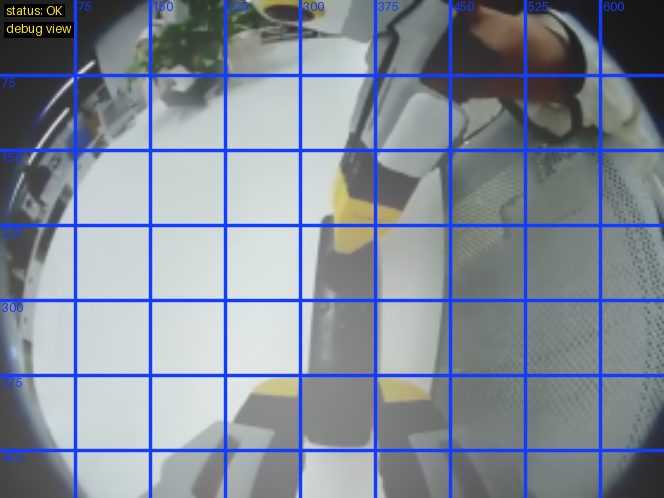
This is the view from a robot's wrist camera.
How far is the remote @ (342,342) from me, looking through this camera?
124 mm or so.

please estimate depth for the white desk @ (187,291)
Its depth is about 148 mm.

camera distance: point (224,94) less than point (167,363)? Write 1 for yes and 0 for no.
0

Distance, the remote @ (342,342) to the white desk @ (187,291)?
The distance is about 133 mm.

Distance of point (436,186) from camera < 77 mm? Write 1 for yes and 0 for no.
0

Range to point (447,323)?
144 mm, roughly.

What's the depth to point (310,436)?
About 103 mm from the camera.

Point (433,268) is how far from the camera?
Roughly 155 mm.

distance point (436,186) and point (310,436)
About 226 mm.

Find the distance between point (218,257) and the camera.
Around 160 mm.

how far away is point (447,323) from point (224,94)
Looks like 558 mm.

